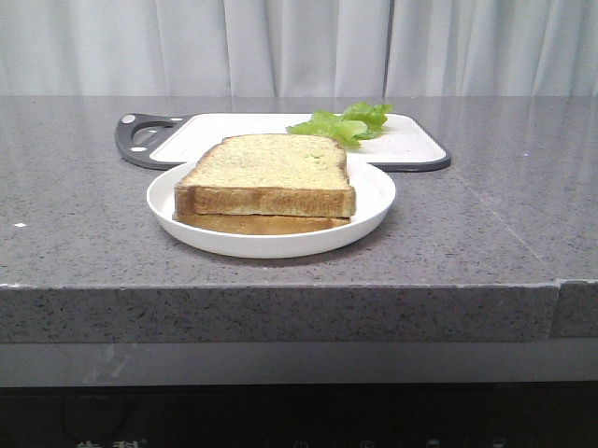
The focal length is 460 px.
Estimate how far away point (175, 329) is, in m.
0.270
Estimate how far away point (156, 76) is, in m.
0.836
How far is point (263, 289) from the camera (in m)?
0.261
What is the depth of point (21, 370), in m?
0.304
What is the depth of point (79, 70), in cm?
84.7
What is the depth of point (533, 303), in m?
0.264
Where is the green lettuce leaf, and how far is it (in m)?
(365, 120), 0.534 m
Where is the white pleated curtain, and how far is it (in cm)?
(49, 48), 81.9 cm
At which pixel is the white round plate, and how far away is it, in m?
(372, 189), 0.375 m
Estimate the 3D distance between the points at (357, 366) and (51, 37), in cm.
81.8
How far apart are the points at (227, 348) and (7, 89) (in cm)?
80.3
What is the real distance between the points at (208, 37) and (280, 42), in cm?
13.1
